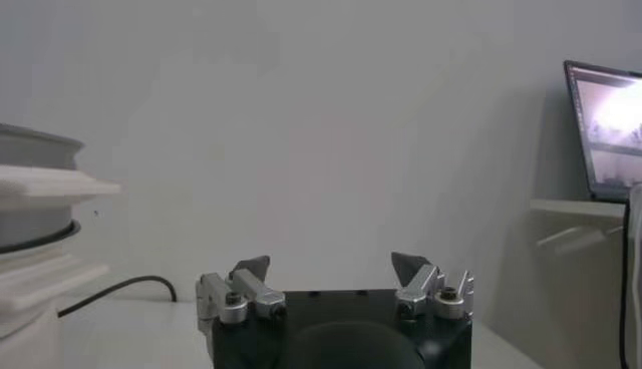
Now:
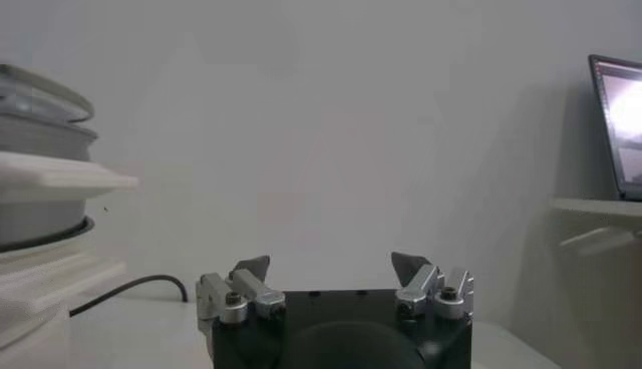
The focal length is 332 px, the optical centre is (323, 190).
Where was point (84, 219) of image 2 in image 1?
[71, 222]
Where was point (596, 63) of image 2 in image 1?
[570, 69]
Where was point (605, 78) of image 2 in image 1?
[579, 83]
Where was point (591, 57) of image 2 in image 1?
[566, 63]
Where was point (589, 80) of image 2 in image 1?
[564, 85]
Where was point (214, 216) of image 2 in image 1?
[201, 218]
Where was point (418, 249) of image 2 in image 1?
[401, 248]
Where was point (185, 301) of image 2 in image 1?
[174, 301]
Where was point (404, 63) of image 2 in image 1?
[386, 69]
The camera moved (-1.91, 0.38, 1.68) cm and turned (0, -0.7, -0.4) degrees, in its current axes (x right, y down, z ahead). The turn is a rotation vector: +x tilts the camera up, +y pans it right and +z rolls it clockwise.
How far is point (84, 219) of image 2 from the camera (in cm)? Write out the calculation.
Same point in image 1: (71, 222)
Lens distortion: small
Corrected for the turn = (71, 222) rotated by (0, 0.7, 0.4) degrees = (77, 220)
Disparity in x = 77 − 84 = -7 px, too small to triangulate
Depth by eye ≈ 26.3 cm
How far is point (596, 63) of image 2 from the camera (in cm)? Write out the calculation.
Same point in image 1: (570, 69)
Lens distortion: small
Corrected for the turn = (570, 69) rotated by (0, 0.7, 0.4) degrees = (577, 70)
Disparity in x = 577 − 596 = -19 px
Pixels from centre = 577 − 323 = 254 px
Depth = (focal length × move right − pixels from centre × move ahead) ÷ disparity = (332 × (-1.91) − 254 × 1.68) ÷ (-19) = (-634.12 − 426.72) ÷ (-19) = -1060.84 ÷ (-19) = 55.8 cm
